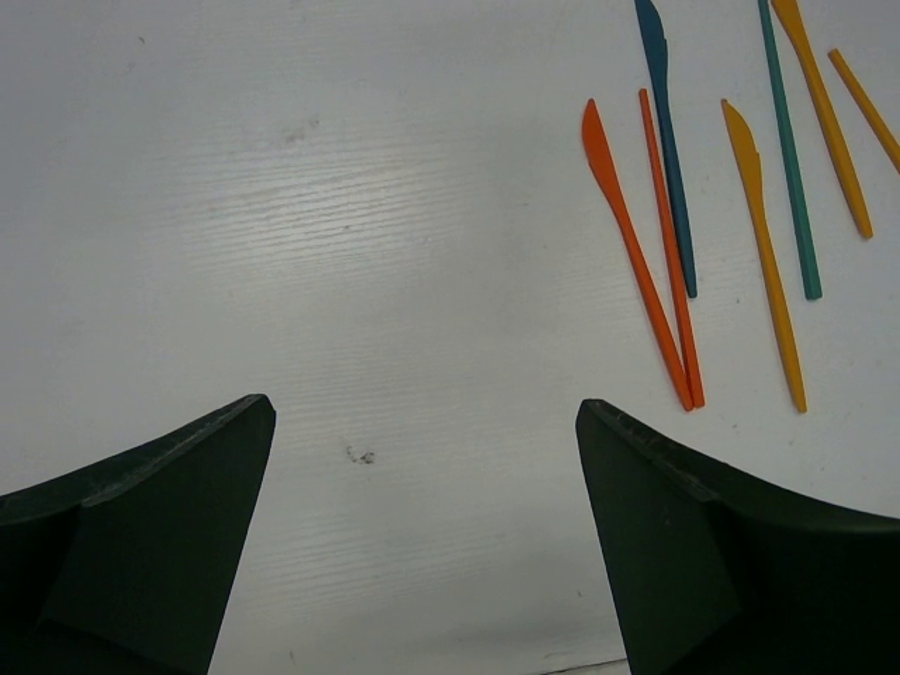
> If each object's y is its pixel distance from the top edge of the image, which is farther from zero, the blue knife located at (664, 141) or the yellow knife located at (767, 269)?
the yellow knife
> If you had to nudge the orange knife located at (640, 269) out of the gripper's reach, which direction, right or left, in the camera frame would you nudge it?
right
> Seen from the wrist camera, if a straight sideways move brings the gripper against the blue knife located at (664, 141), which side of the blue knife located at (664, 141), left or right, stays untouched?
right
